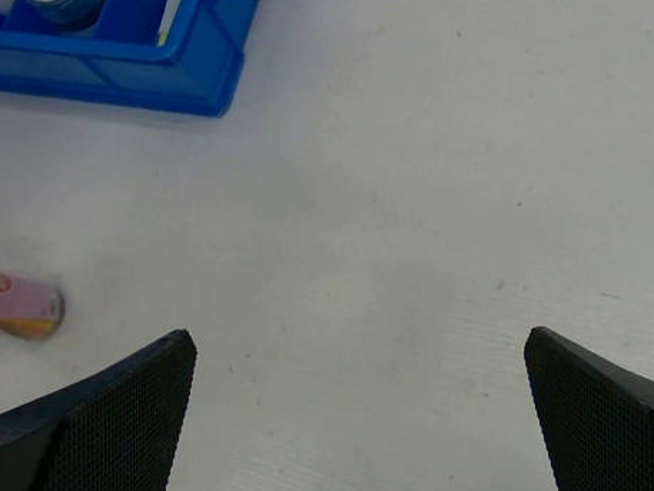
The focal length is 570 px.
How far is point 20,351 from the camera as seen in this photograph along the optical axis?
1.407 ft

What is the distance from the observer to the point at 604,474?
9.7cm

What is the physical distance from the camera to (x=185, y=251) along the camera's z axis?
0.415m

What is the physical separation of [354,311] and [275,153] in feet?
0.438

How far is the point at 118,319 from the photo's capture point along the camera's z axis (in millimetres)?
413

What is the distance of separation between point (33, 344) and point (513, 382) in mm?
343

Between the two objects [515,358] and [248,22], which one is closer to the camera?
[515,358]

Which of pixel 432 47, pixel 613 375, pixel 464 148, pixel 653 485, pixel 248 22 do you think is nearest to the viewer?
pixel 653 485

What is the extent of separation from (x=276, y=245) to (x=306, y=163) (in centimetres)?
6.3

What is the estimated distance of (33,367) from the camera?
421mm

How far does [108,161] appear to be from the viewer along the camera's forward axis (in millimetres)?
459

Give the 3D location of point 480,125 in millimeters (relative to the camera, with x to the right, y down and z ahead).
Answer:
(104, -82, 379)

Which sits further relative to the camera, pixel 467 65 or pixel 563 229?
pixel 467 65

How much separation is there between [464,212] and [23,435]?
314 millimetres

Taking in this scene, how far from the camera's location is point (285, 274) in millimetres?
386

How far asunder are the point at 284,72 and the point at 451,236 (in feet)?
0.610

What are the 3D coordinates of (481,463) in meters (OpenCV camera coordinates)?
(0.089, 0.126, 0.316)

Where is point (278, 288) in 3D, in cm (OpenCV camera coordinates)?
(-3.3, 2.9, 38.5)

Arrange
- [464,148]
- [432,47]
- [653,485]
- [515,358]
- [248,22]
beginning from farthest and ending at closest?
[248,22] → [432,47] → [464,148] → [515,358] → [653,485]

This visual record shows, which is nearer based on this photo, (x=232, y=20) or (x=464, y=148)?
(x=464, y=148)

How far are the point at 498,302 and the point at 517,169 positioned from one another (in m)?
0.090

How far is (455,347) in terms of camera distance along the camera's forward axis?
1.114 ft

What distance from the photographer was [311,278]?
38.0 centimetres
